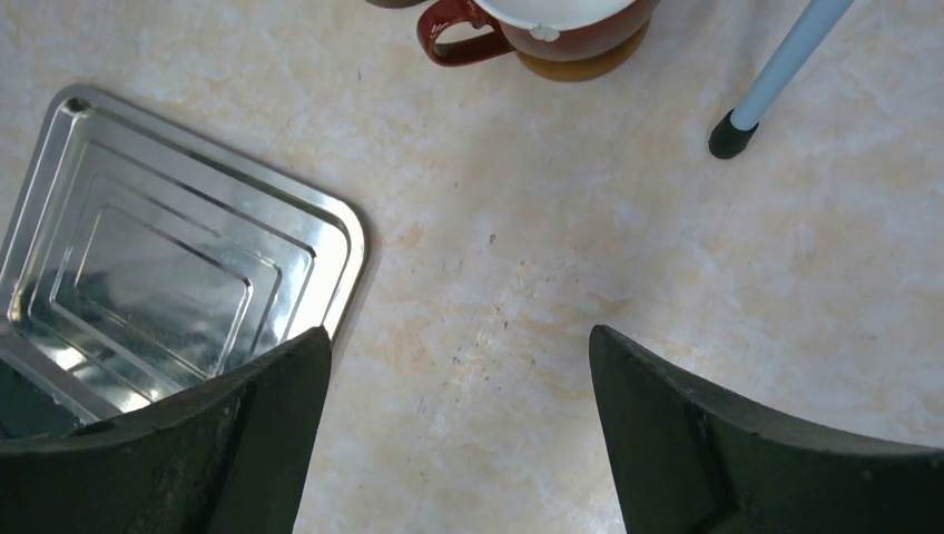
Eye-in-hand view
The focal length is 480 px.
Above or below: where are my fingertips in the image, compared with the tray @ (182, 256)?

below

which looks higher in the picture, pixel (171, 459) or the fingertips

the fingertips

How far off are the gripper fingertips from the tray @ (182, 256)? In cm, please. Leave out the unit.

33.6

